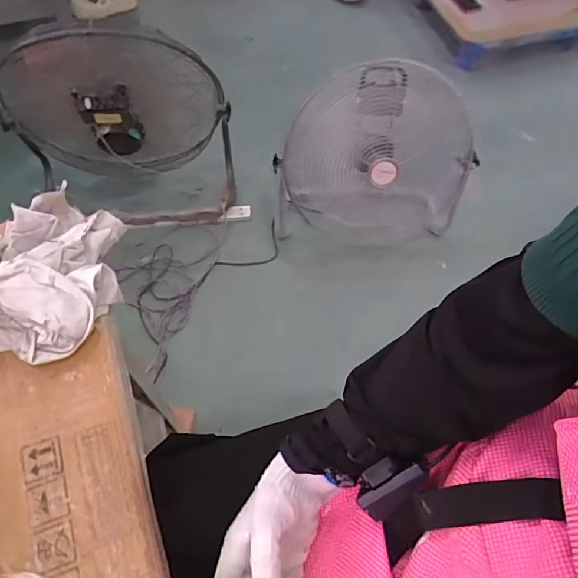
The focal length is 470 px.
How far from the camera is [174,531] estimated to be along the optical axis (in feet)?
1.661

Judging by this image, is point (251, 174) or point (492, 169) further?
point (251, 174)

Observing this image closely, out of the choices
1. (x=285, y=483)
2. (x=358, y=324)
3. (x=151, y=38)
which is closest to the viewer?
(x=285, y=483)

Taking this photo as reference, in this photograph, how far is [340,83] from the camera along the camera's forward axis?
108.9 centimetres

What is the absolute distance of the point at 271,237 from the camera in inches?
56.00

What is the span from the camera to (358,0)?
1.995 meters

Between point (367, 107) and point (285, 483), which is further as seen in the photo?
point (367, 107)

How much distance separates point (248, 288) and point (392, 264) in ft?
1.379

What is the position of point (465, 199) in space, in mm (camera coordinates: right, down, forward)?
(513, -262, 1373)

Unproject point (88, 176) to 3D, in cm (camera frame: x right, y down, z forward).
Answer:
(-61.5, -34.5, 144.8)

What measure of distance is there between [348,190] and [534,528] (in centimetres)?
116.9

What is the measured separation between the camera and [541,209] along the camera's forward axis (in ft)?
4.576

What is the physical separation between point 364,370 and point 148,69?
3.477 ft

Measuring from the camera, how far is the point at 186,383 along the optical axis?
4.006 ft

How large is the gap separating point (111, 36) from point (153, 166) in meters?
0.486

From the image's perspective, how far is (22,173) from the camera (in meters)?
1.706

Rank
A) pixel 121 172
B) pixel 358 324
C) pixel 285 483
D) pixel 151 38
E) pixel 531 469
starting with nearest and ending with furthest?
1. pixel 531 469
2. pixel 285 483
3. pixel 151 38
4. pixel 358 324
5. pixel 121 172

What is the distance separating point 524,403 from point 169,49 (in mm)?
1083

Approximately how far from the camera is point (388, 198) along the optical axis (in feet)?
4.937

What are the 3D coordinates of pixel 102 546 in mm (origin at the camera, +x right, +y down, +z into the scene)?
(-152, 210, 385)

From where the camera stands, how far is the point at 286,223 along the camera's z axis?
4.689 feet

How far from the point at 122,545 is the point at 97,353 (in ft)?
0.567

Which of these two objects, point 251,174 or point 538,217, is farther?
point 251,174
